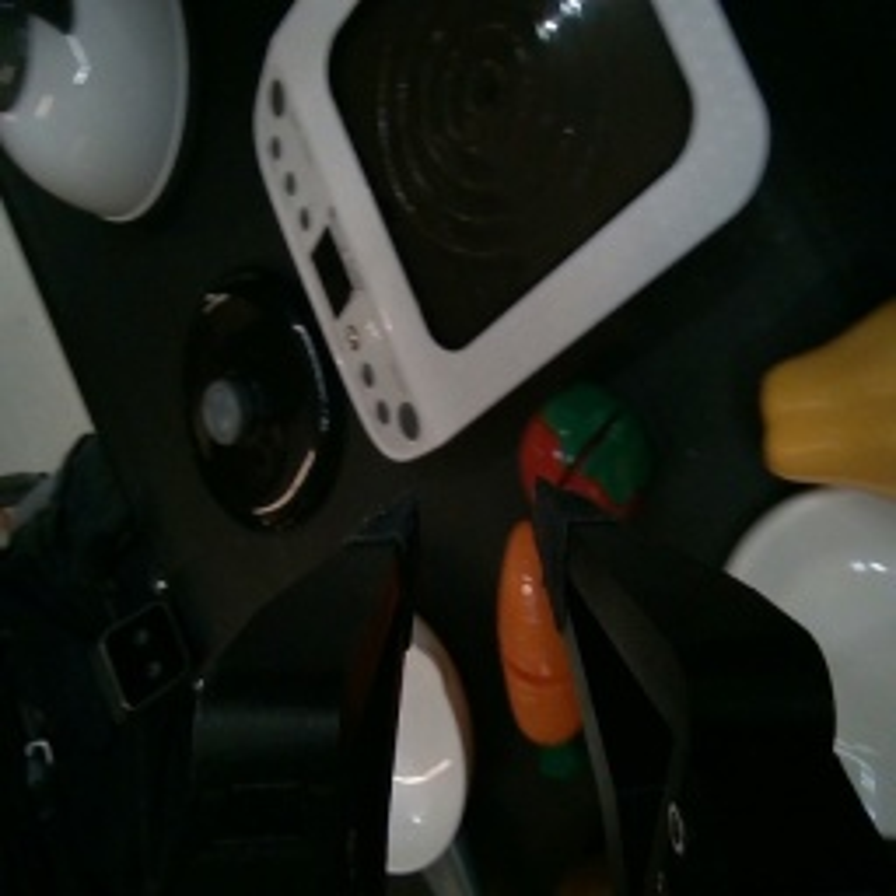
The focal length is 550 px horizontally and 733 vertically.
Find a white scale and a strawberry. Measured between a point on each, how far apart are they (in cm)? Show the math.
White scale: pixel (488, 180), depth ≈ 21.6 cm
Strawberry: pixel (589, 453), depth ≈ 20.5 cm
Difference across the image ≈ 8.8 cm
Depth difference = 21.6 − 20.5 = 1.1 cm
Distance = √(difference across the image² + depth difference²) = √(8.8² + 1.1²) = 8.9 cm
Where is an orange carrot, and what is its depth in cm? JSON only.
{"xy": [526, 642], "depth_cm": 22.8}
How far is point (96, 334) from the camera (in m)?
0.393
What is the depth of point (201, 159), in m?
0.331
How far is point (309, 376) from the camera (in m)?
0.289
